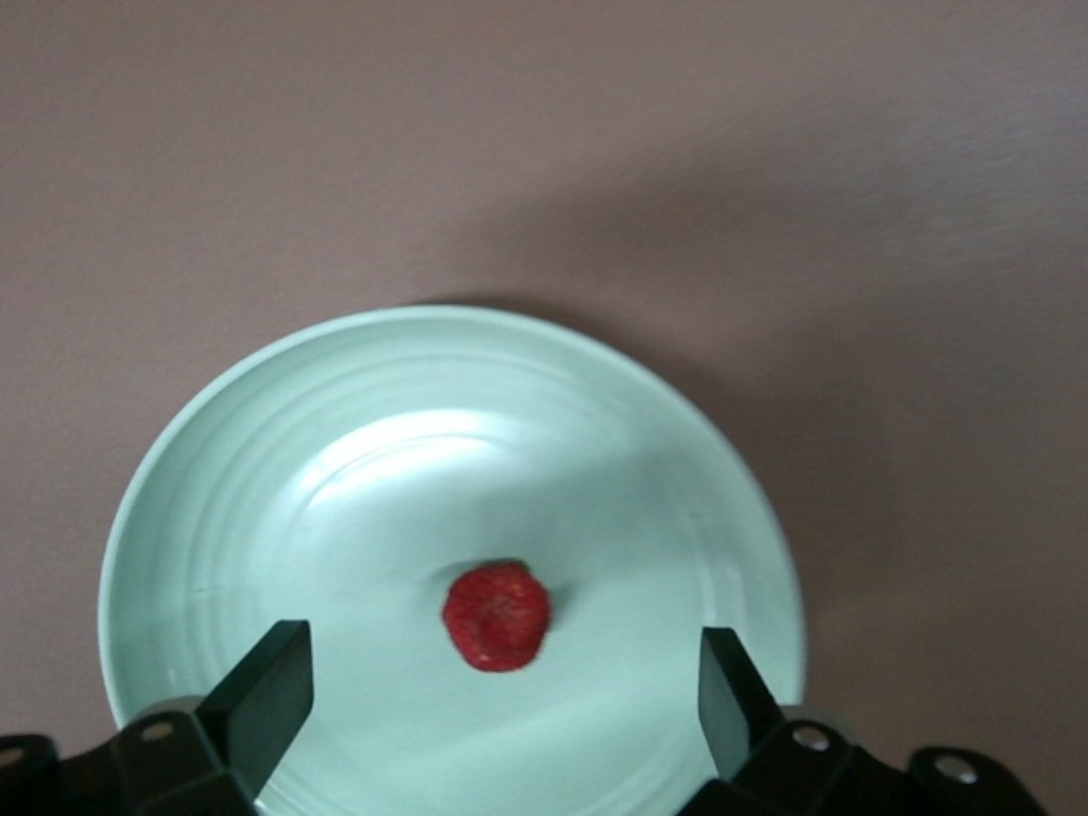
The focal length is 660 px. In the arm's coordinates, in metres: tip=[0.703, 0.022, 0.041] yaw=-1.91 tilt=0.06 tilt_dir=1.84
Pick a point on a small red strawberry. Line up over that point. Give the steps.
Small red strawberry: pixel (497, 612)
Going straight down, the gripper lands at: (514, 636)
Error right in the image ~ -0.005 m
Error up in the image ~ 0.007 m
Image right, in the arm's axes = (cos(yaw), sin(yaw)) = (cos(-1.91), sin(-1.91)) = (-0.333, -0.943)
Image up, in the arm's axes = (-sin(yaw), cos(yaw)) = (0.943, -0.333)
Move = error right * image right + error up * image up = -0.005 * (-0.333, -0.943) + 0.007 * (0.943, -0.333) = (0.008, 0.002) m
New position = tip + move = (0.703, 0.022) + (0.008, 0.002) = (0.711, 0.024) m
Distance to move = sqrt(0.008**2 + 0.002**2) = 0.008 m
Already lined up (within 0.02 m)? 0.008 < 0.02, so yes
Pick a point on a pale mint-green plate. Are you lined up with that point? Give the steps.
Pale mint-green plate: pixel (383, 451)
Going straight down, the gripper lands at: (514, 636)
Error right in the image ~ -0.039 m
Error up in the image ~ 0.049 m
Image right, in the arm's axes = (cos(yaw), sin(yaw)) = (cos(-1.91), sin(-1.91)) = (-0.333, -0.943)
Image up, in the arm's axes = (-sin(yaw), cos(yaw)) = (0.943, -0.333)
Move = error right * image right + error up * image up = -0.039 * (-0.333, -0.943) + 0.049 * (0.943, -0.333) = (0.059, 0.020) m
New position = tip + move = (0.703, 0.022) + (0.059, 0.020) = (0.762, 0.042) m
Distance to move = sqrt(0.059**2 + 0.020**2) = 0.062 m
Lined up (within 0.02 m)? 0.062 >= 0.02, so no
